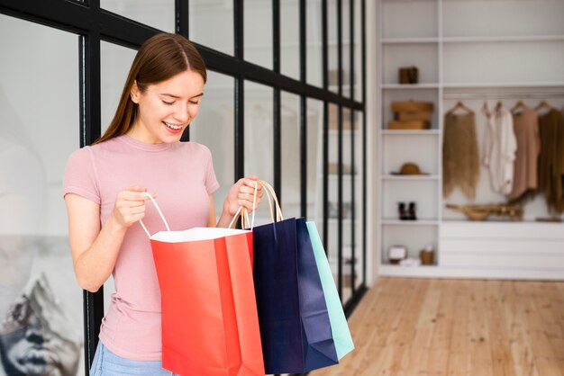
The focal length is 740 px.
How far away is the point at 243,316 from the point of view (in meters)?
1.23

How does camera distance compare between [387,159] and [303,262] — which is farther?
[387,159]

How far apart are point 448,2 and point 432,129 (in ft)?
3.91

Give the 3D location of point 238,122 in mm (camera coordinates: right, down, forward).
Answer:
(-148, -222, 2512)

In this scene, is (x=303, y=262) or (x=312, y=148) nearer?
(x=303, y=262)

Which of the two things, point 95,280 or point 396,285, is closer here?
point 95,280

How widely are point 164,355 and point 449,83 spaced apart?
5.57 meters

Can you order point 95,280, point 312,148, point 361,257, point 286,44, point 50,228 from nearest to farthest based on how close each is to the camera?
point 95,280
point 50,228
point 286,44
point 312,148
point 361,257

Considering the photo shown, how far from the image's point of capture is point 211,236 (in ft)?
4.24

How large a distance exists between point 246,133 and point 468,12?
4.38 m

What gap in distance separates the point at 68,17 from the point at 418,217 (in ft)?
17.7

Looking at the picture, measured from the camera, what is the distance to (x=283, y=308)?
1304 millimetres

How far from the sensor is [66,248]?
154 cm

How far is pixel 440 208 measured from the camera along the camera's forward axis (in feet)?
20.2

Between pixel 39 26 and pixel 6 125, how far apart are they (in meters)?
0.22

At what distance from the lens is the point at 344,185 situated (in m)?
4.80

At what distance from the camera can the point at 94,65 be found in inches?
62.0

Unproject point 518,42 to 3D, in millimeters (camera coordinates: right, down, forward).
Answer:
(2026, -1246, 6344)

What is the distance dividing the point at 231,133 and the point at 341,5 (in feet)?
7.58

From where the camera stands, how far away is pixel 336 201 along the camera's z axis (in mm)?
4480

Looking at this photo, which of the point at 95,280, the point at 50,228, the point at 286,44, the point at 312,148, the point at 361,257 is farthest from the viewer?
the point at 361,257

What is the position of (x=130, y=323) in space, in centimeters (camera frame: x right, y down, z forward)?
(-27, 24, 132)

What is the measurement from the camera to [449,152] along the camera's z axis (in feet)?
20.8
